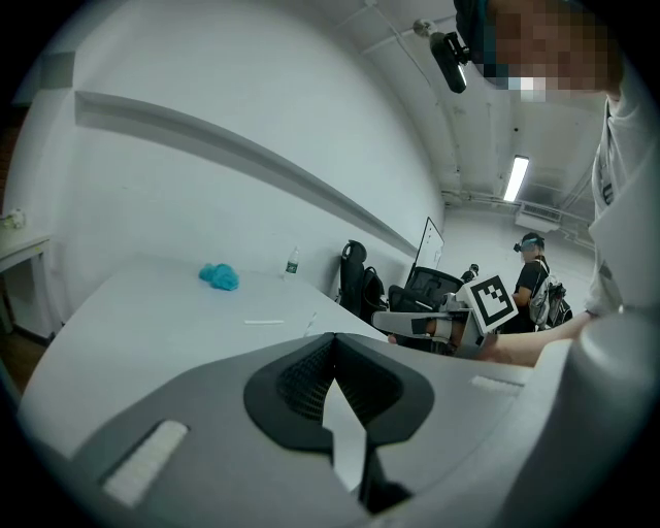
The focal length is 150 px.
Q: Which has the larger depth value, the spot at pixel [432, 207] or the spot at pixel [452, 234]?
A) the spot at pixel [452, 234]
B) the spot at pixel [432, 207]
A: A) the spot at pixel [452, 234]
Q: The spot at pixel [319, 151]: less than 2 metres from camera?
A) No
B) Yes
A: B) Yes
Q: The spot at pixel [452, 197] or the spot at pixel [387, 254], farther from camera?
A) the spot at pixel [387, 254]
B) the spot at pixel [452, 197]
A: B) the spot at pixel [452, 197]
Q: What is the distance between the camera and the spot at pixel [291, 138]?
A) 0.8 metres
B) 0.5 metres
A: A) 0.8 metres
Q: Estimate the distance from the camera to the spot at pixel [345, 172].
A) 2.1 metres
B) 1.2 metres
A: B) 1.2 metres
